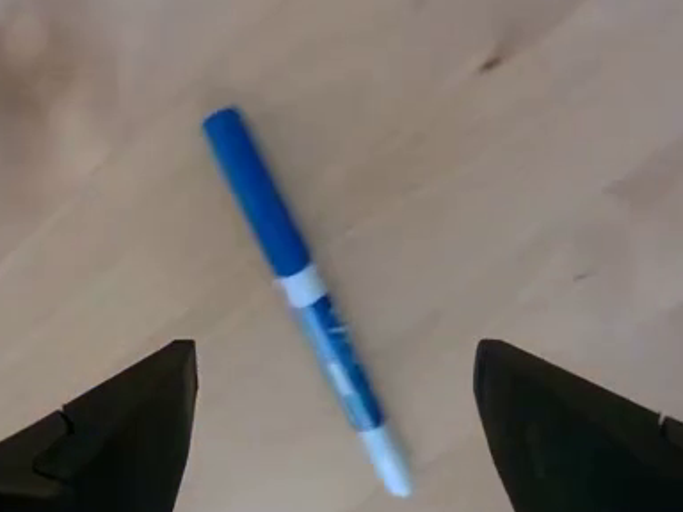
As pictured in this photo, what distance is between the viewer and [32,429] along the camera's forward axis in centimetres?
6.5

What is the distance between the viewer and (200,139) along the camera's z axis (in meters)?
0.15

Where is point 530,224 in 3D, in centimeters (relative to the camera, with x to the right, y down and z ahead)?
(5.4, -0.9, 17.4)

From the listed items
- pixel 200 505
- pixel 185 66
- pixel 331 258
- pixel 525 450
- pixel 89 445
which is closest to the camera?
pixel 89 445

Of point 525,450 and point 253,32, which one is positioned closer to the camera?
point 525,450

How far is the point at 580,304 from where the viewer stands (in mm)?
187

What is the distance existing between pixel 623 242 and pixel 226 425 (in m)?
0.13

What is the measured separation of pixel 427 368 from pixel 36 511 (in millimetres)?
149

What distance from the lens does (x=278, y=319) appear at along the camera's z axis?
0.17 meters

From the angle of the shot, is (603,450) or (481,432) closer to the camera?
(603,450)

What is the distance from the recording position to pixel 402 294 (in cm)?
17.5

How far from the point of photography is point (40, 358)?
0.537ft

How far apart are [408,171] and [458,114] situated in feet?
0.06

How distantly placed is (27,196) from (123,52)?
0.05 m

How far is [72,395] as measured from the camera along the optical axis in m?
0.17

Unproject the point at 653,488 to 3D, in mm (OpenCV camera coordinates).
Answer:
(31, 24, 62)

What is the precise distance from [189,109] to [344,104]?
0.133ft

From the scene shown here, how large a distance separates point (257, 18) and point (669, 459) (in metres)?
0.12

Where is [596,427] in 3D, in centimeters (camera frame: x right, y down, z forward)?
(3.0, 2.0, 7.2)

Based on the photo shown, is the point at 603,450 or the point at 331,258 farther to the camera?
the point at 331,258

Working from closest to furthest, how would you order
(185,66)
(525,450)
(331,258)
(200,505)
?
(525,450)
(185,66)
(331,258)
(200,505)

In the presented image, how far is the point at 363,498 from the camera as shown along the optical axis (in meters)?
0.20

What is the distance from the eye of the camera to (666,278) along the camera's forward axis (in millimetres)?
188
